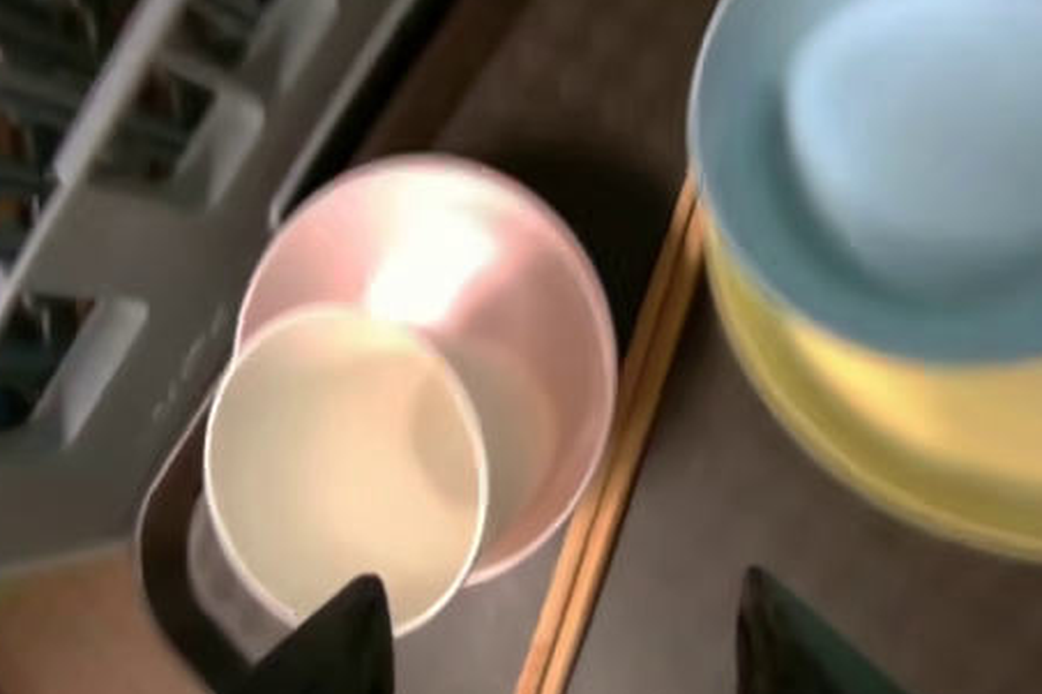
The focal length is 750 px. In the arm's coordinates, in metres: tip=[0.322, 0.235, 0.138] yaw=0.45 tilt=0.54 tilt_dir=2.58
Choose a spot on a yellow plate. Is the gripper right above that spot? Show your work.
Yellow plate: pixel (1017, 471)
Where the gripper would land: (692, 486)
Gap right in the picture: about 0.088 m
Gap up in the picture: about 0.008 m
Picture right, in the arm's axes = (cos(yaw), sin(yaw)) = (cos(0.45), sin(0.45)) = (0.900, 0.435)
Picture up, in the arm's axes = (-sin(yaw), cos(yaw)) = (-0.435, 0.900)
Move = gap right * picture right + gap up * picture up = 0.088 * (0.900, 0.435) + 0.008 * (-0.435, 0.900) = (0.076, 0.045) m
Goal = tip + move = (0.322, 0.235) + (0.076, 0.045) = (0.398, 0.280) m
Distance to move = sqrt(0.076^2 + 0.045^2) = 0.088 m
Lined up (within 0.02 m)? 0.088 >= 0.02, so no
